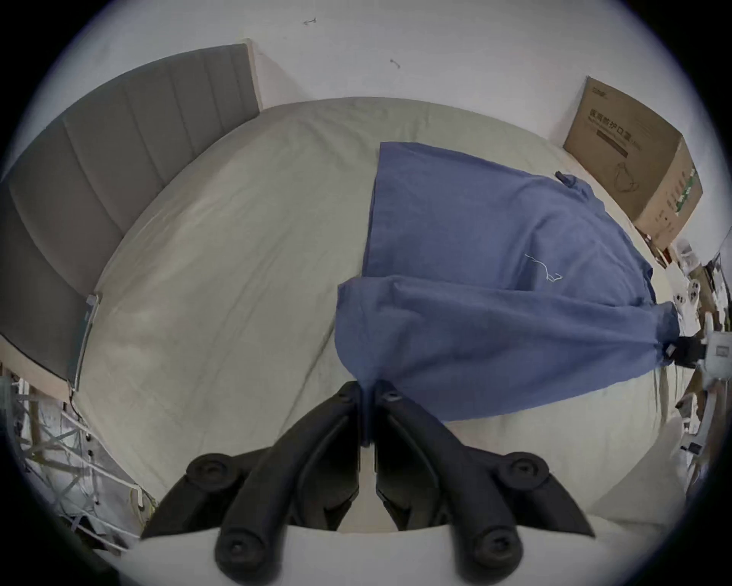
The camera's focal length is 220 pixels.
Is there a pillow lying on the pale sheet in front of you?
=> No, I don't see a pillow on the sheet.
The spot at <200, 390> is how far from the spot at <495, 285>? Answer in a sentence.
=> Measured point to point, the spot at <495, 285> and the spot at <200, 390> are 268 mm apart.
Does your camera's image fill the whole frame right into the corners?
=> No, the corners are dark, as with a wide fisheye view.
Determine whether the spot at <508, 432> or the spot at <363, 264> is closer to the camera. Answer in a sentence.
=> In this photo, of the spot at <508, 432> and the spot at <363, 264>, the one closer to the camera is the spot at <508, 432>.
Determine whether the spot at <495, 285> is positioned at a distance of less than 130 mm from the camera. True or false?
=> false
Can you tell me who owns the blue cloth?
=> I can't tell who owns it from this photo.
